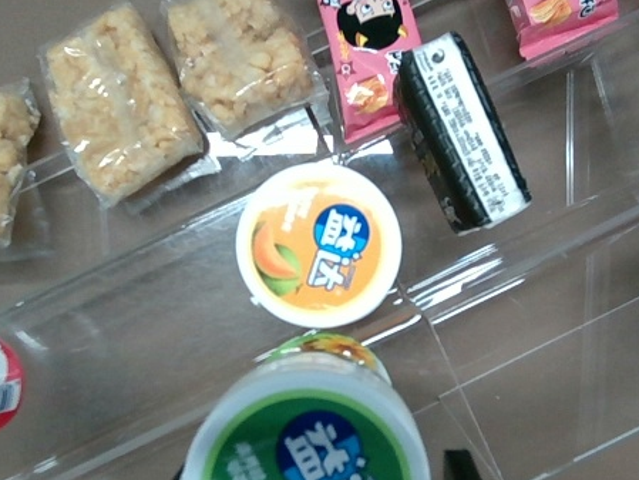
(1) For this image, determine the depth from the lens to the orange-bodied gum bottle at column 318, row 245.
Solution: 0.180 m
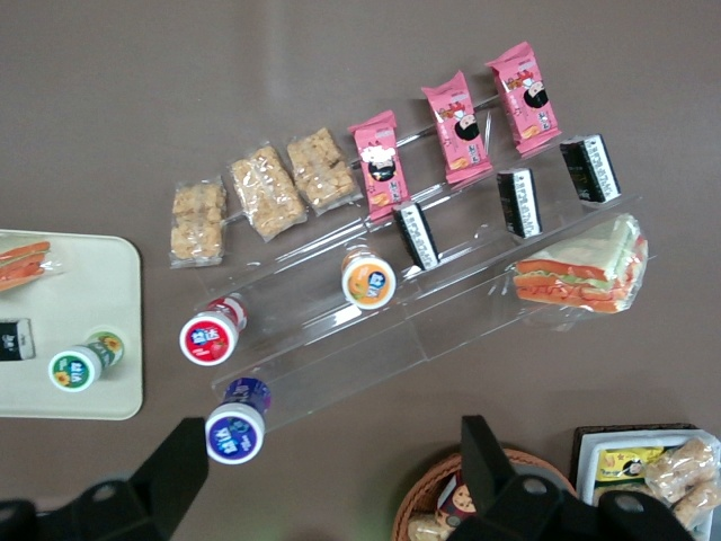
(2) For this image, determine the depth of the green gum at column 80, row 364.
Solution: 0.527 m
